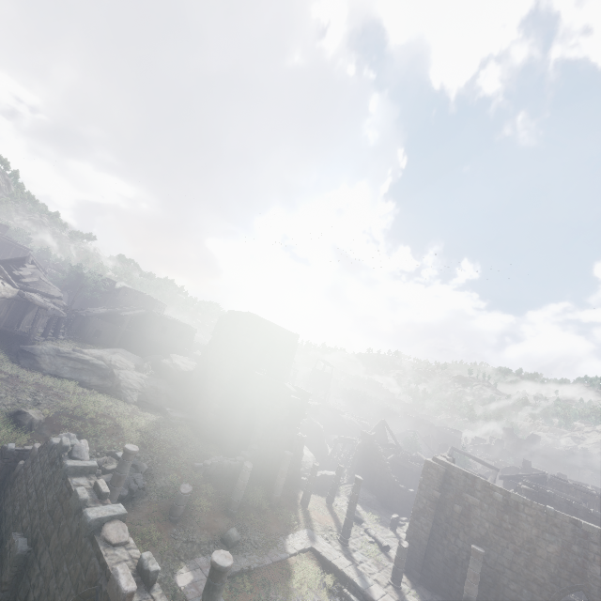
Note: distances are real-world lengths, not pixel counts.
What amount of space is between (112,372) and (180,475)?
1237 cm

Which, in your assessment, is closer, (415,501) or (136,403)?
(415,501)

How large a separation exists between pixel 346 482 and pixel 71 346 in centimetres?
2903

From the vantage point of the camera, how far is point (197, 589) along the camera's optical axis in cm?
1135

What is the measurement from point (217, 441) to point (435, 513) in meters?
16.1

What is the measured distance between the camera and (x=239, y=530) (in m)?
15.6

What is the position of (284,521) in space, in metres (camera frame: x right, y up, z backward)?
(-0.99, -13.34, -18.12)

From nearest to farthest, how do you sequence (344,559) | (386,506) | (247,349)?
(344,559), (247,349), (386,506)

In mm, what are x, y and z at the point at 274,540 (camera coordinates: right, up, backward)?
(-1387, -12887, -16141)

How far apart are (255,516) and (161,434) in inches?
312

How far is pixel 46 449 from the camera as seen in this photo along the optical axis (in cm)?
1001

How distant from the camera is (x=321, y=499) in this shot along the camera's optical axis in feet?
80.7

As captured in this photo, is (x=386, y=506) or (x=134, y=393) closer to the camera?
(x=134, y=393)

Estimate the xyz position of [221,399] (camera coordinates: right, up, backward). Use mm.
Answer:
(-6416, -8010, -24297)

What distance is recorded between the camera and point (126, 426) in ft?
60.9

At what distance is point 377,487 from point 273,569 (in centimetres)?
1938

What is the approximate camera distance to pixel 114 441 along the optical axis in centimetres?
1694

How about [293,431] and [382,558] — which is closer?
[382,558]

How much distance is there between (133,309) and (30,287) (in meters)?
11.6

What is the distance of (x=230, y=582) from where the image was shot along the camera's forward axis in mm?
12555

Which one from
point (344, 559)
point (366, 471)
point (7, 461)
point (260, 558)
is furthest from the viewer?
point (366, 471)

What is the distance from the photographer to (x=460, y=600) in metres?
16.7

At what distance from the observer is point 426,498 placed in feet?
62.8
